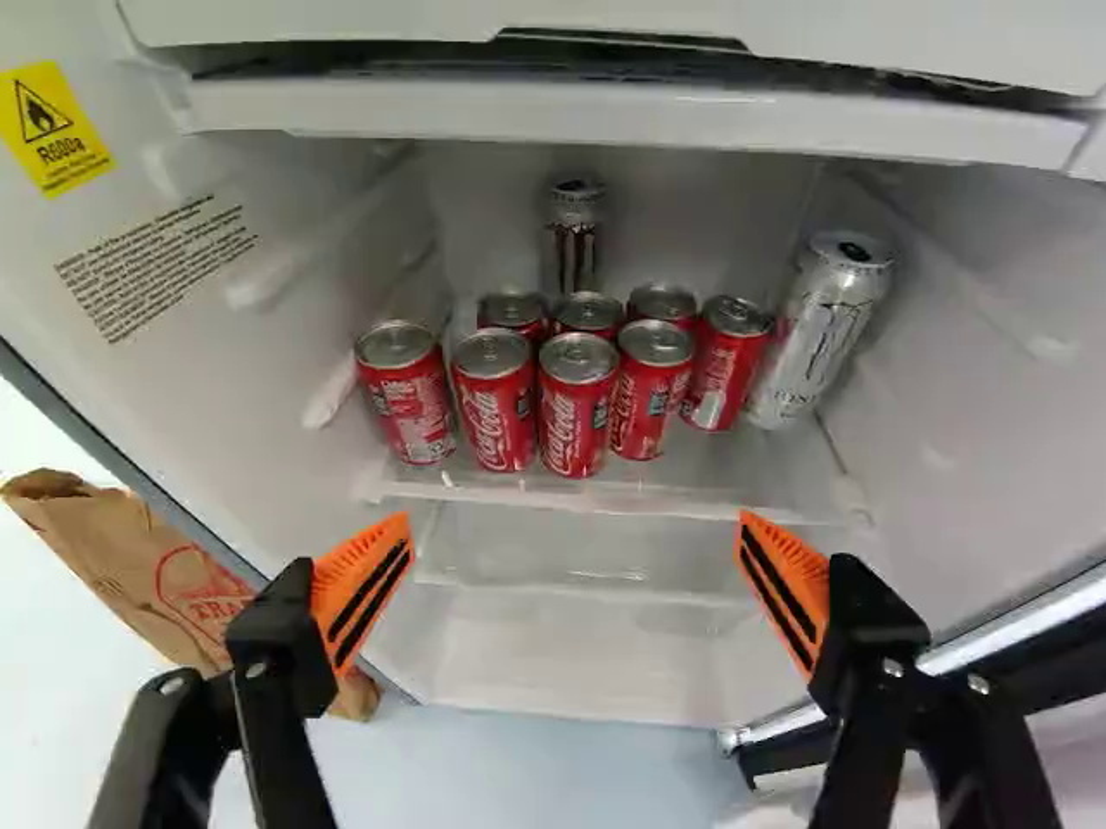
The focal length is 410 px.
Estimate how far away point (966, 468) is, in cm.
23.5
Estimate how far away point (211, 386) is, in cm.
18.9
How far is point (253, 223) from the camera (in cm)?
20.4
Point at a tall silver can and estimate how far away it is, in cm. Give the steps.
Pixel: (825, 330)
Edge pixels: (787, 425), (860, 233)
Apparent size = √((860 - 787)² + (425 - 233)²) = 205 px
Actual size ≈ 15.3 cm
Distance from the camera = focal length × actual size / apparent size = 410 × 15.3 / 205 = 30.6 cm
